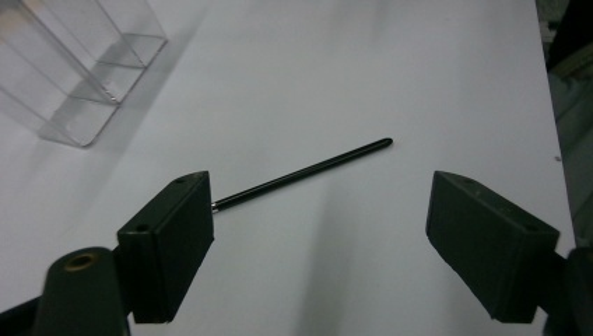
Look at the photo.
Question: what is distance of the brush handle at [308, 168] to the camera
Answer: 7.4 inches

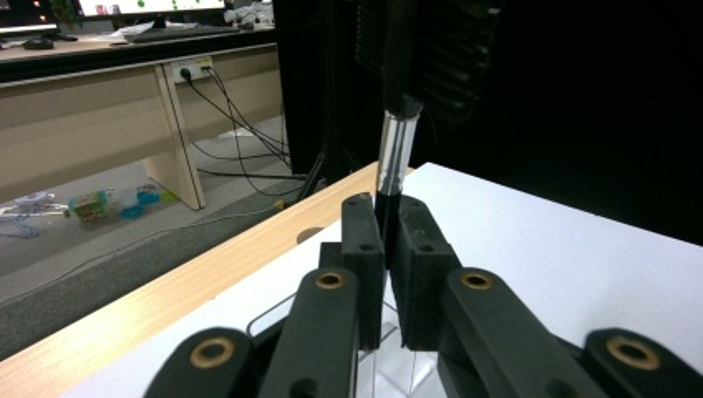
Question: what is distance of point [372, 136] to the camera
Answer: 57.0 inches

